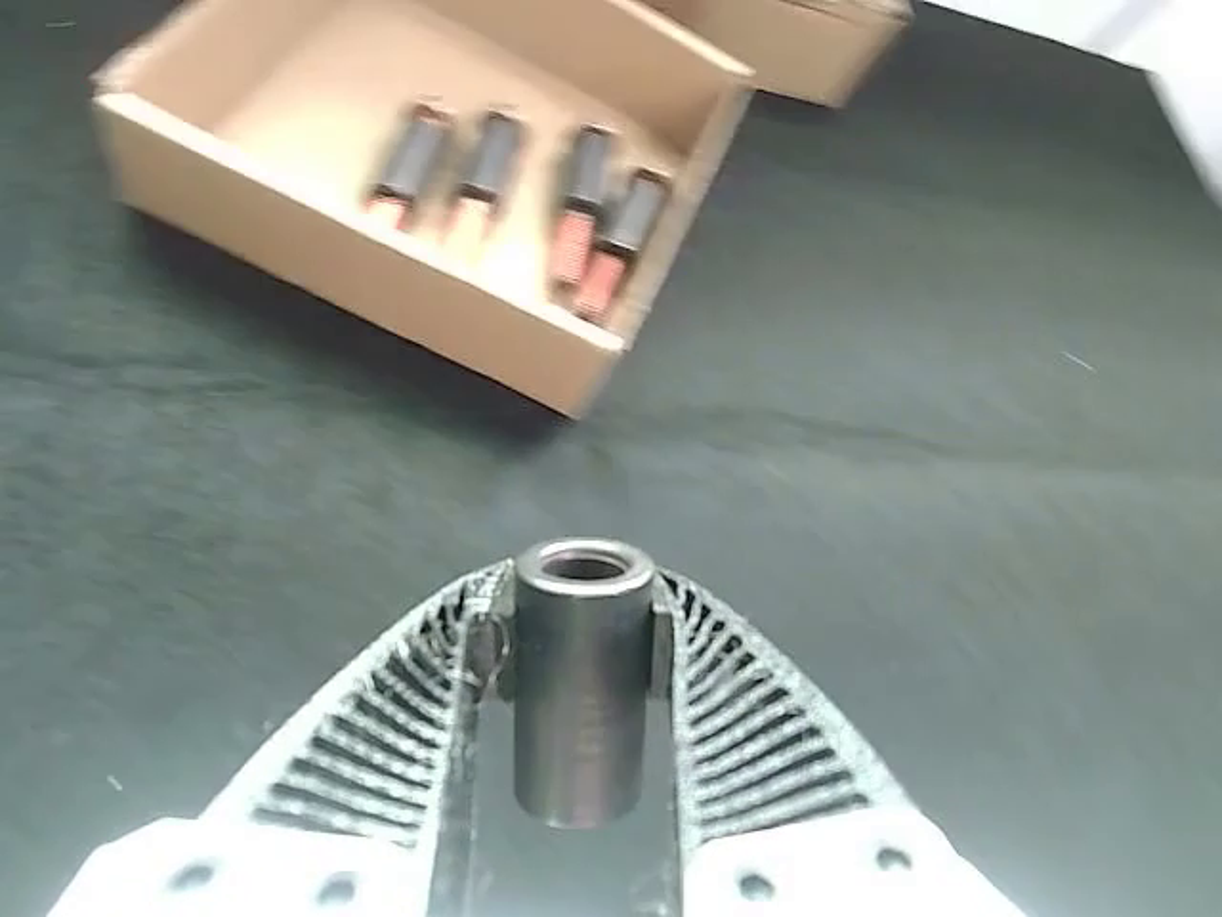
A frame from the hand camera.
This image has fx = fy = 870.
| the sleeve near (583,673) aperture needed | 0.020 meters |
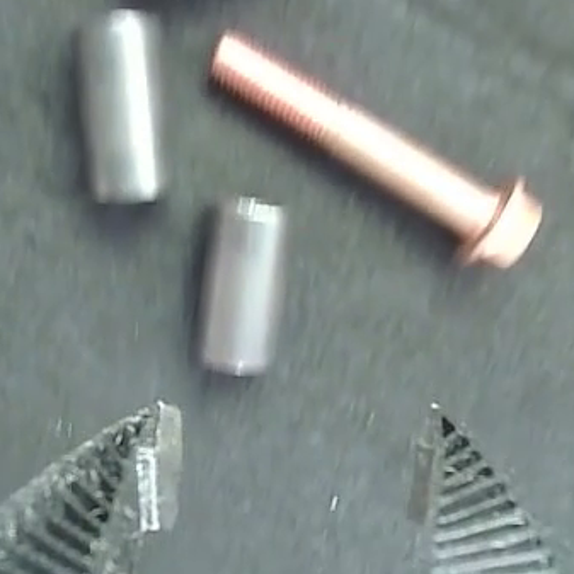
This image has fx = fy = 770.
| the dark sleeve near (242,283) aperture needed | 0.019 meters |
